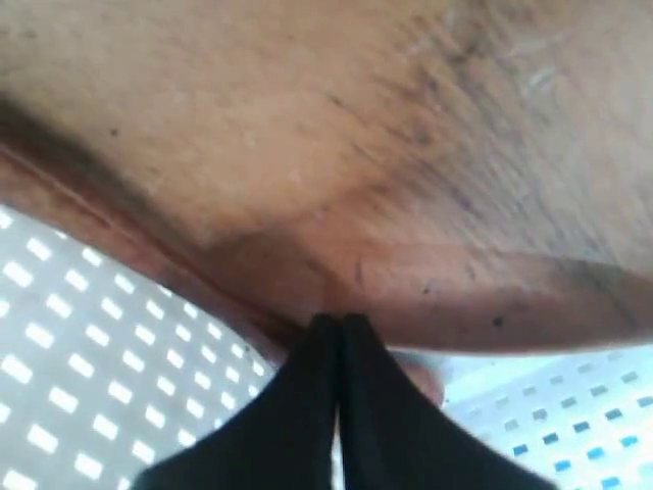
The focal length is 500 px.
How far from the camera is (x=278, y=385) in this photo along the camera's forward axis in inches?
3.26

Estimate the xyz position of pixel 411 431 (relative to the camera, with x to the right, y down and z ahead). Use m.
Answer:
(0.012, 0.028, 0.069)

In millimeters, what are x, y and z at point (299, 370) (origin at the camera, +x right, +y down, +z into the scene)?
(-5, 25, 88)

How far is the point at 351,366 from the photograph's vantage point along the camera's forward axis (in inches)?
3.58

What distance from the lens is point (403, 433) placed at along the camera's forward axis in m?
0.069

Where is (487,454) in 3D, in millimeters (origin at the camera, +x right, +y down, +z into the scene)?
(20, 29, 64)

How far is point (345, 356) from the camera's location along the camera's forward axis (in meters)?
0.096

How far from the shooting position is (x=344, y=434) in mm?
100

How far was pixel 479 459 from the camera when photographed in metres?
0.062

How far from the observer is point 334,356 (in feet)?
0.314

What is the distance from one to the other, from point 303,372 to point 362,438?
2.0 cm

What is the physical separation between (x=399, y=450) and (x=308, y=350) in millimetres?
35

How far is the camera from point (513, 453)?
0.181 m

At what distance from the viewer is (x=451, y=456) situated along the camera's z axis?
62mm

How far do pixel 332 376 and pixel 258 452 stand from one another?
3.0 cm
